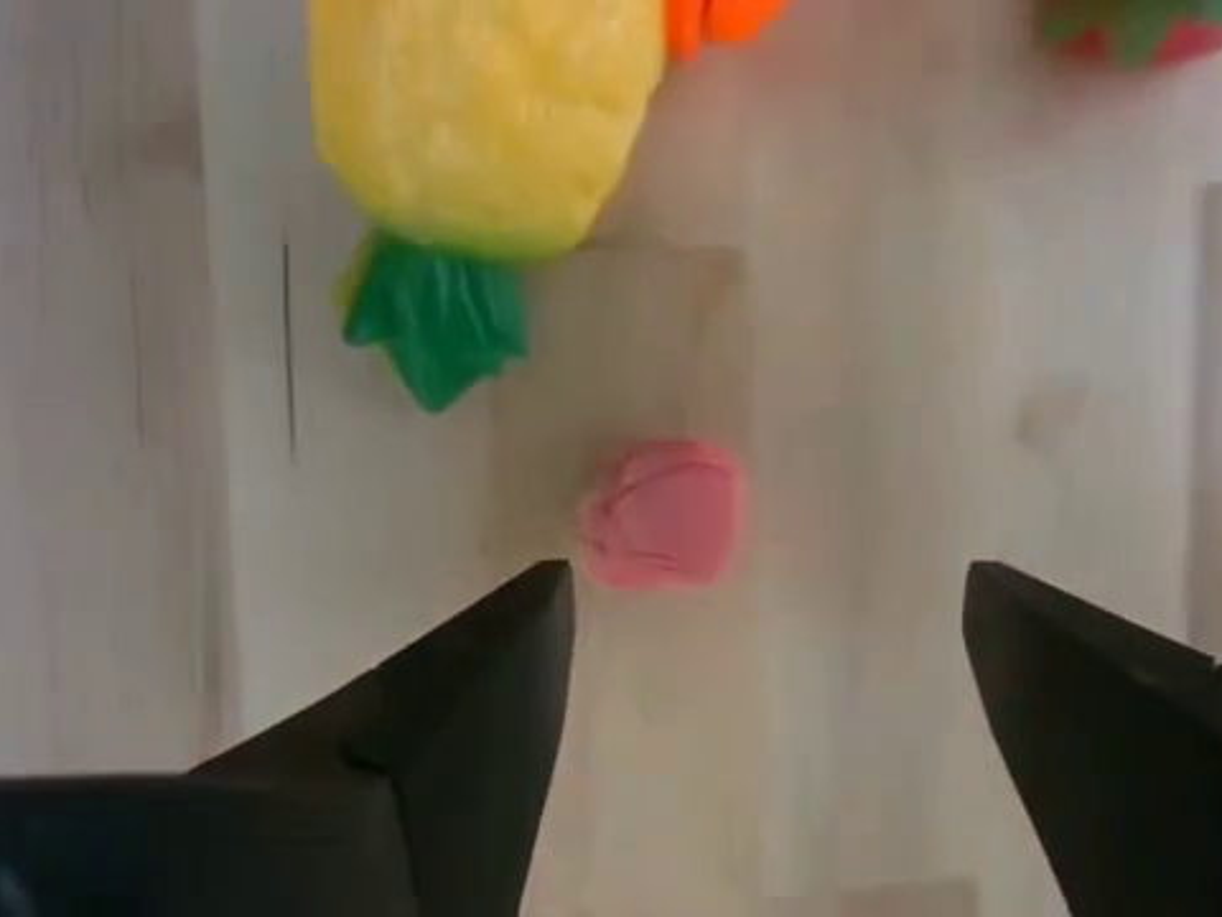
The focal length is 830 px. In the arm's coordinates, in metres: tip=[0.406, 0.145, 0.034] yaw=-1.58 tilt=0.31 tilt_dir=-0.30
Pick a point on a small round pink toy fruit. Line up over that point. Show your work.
Small round pink toy fruit: pixel (663, 510)
Spot straight below the gripper: (751, 544)
Gap right in the image ≈ -0.017 m
Gap up in the image ≈ 0.008 m
Image right, in the arm's axes = (cos(yaw), sin(yaw)) = (cos(-1.58), sin(-1.58)) = (-0.009, -1.000)
Image up, in the arm's axes = (-sin(yaw), cos(yaw)) = (1.000, -0.009)
Move = gap right × image right + gap up × image up = -0.017 × (-0.009, -1.000) + 0.008 × (1.000, -0.009) = (0.008, 0.017) m
Target = tip + move = (0.406, 0.145) + (0.008, 0.017) = (0.414, 0.162) m
Distance to move = √(0.008² + 0.017²) = 0.019 m
Lined up before moving (within 0.02 m)? 0.019 < 0.02, so yes
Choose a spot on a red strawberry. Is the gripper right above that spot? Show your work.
Red strawberry: pixel (1144, 47)
Spot straight below the gripper: (751, 544)
Gap right in the image ≈ 0.059 m
Gap up in the image ≈ 0.083 m
Image right, in the arm's axes = (cos(yaw), sin(yaw)) = (cos(-1.58), sin(-1.58)) = (-0.009, -1.000)
Image up, in the arm's axes = (-sin(yaw), cos(yaw)) = (1.000, -0.009)
Move = gap right × image right + gap up × image up = 0.059 × (-0.009, -1.000) + 0.083 × (1.000, -0.009) = (0.082, -0.060) m
Target = tip + move = (0.406, 0.145) + (0.082, -0.060) = (0.488, 0.085) m
Distance to move = √(0.082² + (-0.060)²) = 0.102 m
Lined up (within 0.02 m)? 0.102 ≥ 0.02, so no
